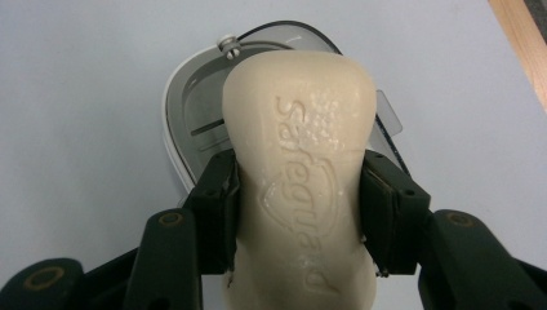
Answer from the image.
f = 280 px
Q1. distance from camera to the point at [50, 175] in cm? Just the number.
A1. 15.1

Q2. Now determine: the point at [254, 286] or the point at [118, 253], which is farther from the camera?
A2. point at [118, 253]

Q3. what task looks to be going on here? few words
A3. Picking up or placing a bar of soap

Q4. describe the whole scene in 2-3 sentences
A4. A cream soap bar embossed with "Safeguard" is pinched between two black gripper fingers in the middle of the view. Behind it is a rounded grey and white container with a see-through lid, partly hidden by the bar. The surface underneath is plain and pale, with a strip of wood showing at the top right.

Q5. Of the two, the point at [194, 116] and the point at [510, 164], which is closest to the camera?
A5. point at [194, 116]

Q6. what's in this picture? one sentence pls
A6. A black two-fingered gripper is holding a cream bar of Safeguard soap above a grey-rimmed container with a clear lid on a pale surface.

